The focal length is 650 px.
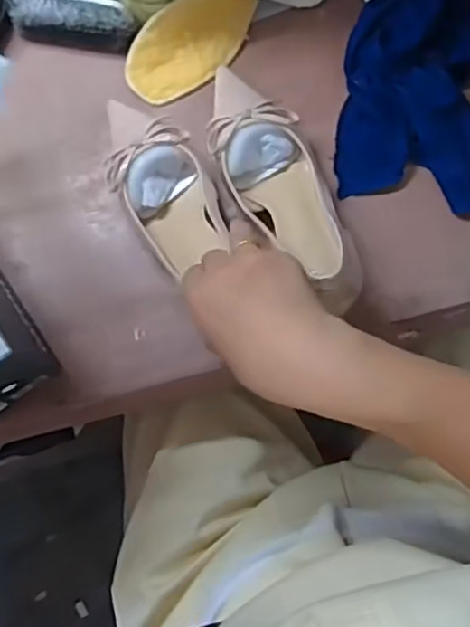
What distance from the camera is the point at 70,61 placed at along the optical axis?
588 mm

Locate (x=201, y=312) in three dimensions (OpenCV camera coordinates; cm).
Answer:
(-1.9, -0.1, 36.9)

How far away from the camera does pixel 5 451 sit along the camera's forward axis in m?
0.868

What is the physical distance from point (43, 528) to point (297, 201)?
896 mm

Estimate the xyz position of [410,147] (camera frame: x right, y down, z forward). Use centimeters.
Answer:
(14.6, -13.9, 52.7)

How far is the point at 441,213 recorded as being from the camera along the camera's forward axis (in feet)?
1.728

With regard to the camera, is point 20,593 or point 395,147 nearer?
point 395,147

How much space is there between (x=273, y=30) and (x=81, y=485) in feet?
2.983

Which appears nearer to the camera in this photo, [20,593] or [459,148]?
[459,148]

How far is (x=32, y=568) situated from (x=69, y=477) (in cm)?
15.8

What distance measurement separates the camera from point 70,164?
577mm

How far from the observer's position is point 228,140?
51.8 centimetres

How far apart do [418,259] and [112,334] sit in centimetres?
25.8

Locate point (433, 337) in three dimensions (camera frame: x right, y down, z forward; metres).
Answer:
(0.176, 0.022, 0.565)

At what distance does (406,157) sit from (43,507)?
0.935m

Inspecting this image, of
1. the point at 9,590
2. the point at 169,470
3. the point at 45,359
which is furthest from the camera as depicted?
the point at 9,590

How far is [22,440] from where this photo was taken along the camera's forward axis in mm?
882

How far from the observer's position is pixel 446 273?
518 mm

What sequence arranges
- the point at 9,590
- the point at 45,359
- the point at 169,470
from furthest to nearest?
1. the point at 9,590
2. the point at 169,470
3. the point at 45,359

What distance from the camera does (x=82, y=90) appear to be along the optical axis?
0.586 m

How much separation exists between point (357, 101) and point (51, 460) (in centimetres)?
90.1

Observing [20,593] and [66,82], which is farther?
[20,593]

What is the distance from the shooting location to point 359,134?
1.774 ft
